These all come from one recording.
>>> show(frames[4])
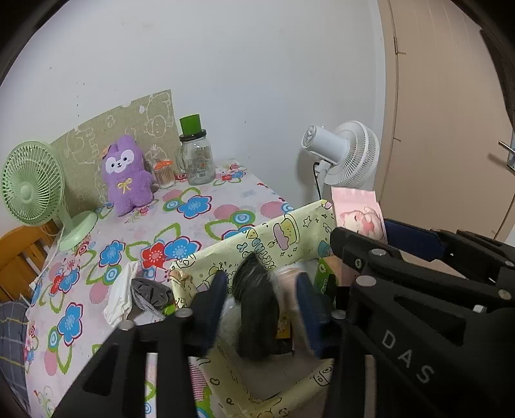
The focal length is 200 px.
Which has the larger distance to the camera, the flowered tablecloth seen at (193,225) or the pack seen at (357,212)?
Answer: the flowered tablecloth
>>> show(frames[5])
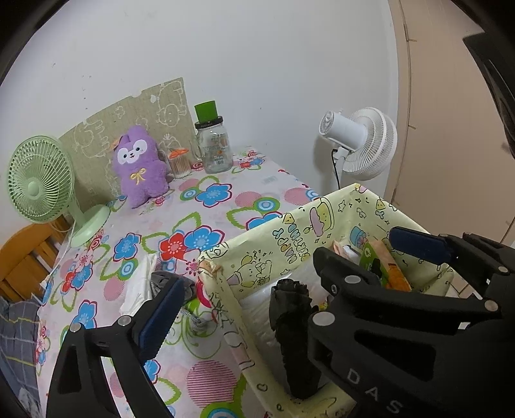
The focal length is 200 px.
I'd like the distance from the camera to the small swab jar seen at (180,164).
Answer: around 49.2 cm
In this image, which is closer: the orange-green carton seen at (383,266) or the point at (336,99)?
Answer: the orange-green carton seen at (383,266)
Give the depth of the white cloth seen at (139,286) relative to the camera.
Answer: around 19.8 cm
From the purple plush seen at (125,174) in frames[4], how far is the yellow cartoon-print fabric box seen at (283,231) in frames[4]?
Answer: around 43.9 cm
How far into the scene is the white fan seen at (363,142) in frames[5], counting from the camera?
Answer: around 56.8 cm
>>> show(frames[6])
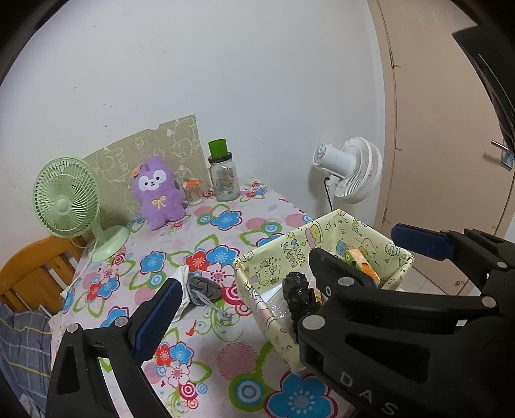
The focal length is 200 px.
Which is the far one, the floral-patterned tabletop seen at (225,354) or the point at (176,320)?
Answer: the point at (176,320)
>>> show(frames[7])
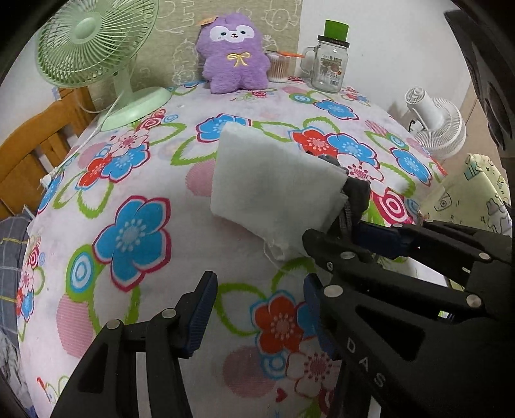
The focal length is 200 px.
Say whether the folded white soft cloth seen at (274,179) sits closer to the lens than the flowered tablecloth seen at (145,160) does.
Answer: yes
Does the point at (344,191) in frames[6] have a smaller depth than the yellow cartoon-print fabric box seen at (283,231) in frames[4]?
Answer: no
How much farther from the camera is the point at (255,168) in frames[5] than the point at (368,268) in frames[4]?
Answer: 41.4 cm
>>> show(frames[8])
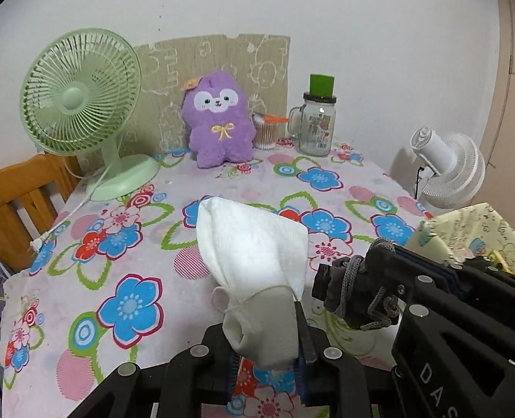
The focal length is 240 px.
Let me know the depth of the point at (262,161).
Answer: around 49.6 cm
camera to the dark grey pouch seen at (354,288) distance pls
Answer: around 13.3 cm
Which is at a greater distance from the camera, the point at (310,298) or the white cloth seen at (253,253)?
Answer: the point at (310,298)
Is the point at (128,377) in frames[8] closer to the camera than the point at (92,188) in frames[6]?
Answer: yes
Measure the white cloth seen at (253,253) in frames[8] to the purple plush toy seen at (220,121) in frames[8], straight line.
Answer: around 40.3 cm
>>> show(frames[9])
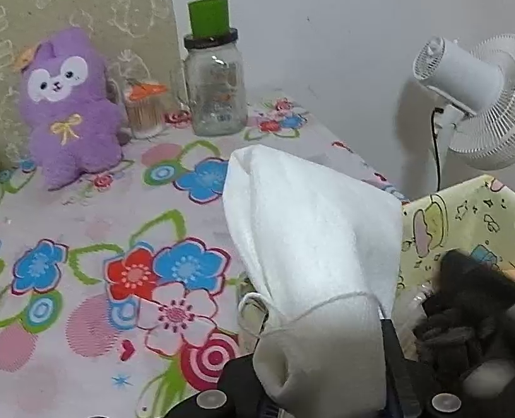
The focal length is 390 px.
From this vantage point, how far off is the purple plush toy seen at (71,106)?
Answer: around 45.2 cm
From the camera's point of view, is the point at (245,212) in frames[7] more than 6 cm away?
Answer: yes
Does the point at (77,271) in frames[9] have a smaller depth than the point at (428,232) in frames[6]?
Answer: no
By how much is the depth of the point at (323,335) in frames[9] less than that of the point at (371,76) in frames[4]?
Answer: 60.4 cm
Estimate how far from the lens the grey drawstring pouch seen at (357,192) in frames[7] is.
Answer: around 11.3 cm
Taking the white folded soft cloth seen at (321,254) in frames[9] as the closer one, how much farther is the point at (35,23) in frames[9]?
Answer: around 37.0 cm
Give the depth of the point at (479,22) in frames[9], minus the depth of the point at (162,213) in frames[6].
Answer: 19.8 cm
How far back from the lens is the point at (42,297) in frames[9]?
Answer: around 32.7 cm
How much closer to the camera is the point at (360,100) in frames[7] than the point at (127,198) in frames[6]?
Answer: 20.6 cm
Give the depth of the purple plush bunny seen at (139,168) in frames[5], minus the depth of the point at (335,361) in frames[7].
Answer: 30.9 cm
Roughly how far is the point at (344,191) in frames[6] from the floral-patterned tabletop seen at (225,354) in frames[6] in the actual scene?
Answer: around 70.6 cm
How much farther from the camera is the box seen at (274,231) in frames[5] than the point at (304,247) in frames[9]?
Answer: 8.2 cm
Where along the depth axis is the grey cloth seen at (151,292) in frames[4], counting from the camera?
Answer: around 21.0 cm
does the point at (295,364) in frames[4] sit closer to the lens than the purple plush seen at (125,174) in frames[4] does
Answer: yes
